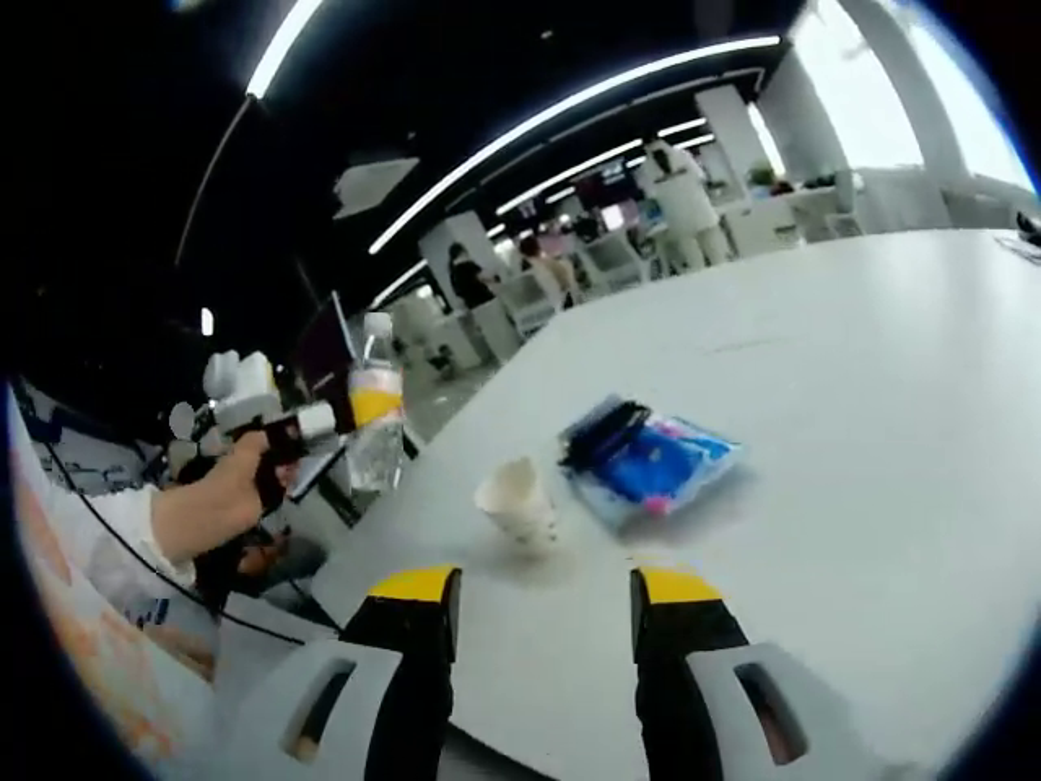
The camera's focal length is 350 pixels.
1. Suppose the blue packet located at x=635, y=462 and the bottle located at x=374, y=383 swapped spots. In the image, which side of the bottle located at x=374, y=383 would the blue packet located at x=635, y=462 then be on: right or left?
Left.
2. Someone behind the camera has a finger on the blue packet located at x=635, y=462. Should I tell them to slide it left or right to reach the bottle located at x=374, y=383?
Left.
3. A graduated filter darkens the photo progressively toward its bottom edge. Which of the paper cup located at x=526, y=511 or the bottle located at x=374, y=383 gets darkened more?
The paper cup.
